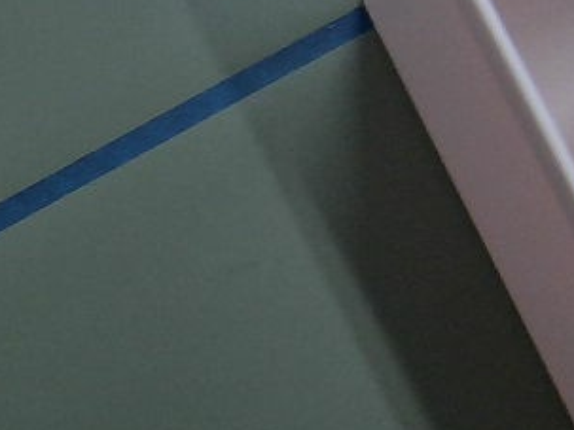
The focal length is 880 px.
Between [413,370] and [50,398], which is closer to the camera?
[50,398]

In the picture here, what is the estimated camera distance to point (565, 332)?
0.321 m

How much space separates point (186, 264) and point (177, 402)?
54mm

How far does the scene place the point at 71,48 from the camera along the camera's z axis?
34.3 cm

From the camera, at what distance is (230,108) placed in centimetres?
35.1

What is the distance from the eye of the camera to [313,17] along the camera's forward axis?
36.0cm

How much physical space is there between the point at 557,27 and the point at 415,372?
14.9cm

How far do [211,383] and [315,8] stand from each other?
154mm

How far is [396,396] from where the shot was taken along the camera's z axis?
0.350m

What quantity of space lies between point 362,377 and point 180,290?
79mm

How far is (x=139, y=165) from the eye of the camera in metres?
0.343

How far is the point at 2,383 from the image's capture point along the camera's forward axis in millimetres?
326

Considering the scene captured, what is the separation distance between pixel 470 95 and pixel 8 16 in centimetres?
17.7

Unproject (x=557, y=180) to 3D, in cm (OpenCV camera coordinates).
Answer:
(7.8, -0.9, 26.9)

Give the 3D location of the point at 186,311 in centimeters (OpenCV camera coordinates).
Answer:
(-3.9, 3.8, 34.0)

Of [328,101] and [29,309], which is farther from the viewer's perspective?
[328,101]

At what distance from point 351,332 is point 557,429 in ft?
0.296

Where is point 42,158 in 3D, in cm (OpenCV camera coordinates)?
(-9.5, -2.2, 33.7)

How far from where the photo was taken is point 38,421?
0.327m

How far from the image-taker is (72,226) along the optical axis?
33.6 cm

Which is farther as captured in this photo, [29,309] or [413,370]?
[413,370]
